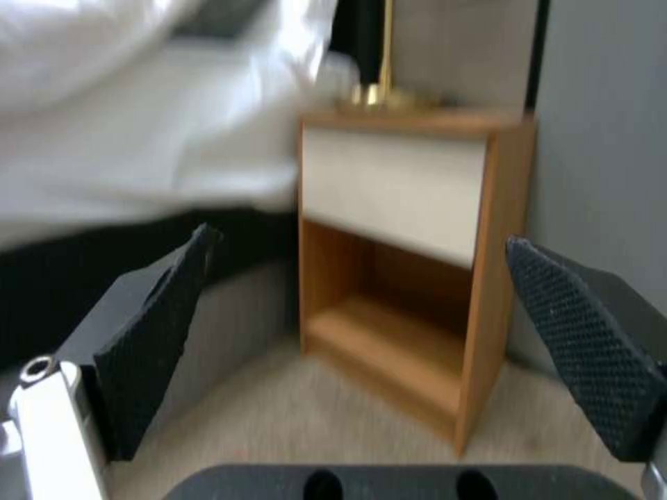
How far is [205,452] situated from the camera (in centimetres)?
54.0

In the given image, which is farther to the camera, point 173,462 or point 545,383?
point 545,383

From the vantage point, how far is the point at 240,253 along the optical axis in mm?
705

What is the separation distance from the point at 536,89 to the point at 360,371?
55.2 centimetres

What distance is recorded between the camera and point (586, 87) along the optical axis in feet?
2.024

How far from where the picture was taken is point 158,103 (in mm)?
515

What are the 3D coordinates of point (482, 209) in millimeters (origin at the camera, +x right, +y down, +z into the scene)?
(215, -45, 486)

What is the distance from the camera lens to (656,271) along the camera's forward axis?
59.4 cm

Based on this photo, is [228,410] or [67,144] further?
[228,410]

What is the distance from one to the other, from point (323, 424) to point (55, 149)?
0.497m

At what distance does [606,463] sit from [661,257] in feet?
0.940

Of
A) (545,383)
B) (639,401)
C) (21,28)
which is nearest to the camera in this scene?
(639,401)

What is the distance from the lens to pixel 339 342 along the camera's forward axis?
72.2cm

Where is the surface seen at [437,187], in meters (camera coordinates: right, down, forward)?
(0.160, -0.074, 0.520)

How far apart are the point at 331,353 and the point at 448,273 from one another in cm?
32.9

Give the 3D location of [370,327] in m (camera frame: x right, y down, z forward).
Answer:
(0.085, 0.133, 0.785)

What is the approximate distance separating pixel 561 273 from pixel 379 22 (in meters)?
0.882

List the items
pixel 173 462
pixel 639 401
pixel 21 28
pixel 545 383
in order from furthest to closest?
pixel 545 383 → pixel 173 462 → pixel 21 28 → pixel 639 401

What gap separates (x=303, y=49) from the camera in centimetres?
70.2

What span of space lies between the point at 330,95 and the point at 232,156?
267 millimetres

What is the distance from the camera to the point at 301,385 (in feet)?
2.195

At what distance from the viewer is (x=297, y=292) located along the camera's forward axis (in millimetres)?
840

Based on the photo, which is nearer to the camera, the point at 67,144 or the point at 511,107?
the point at 67,144
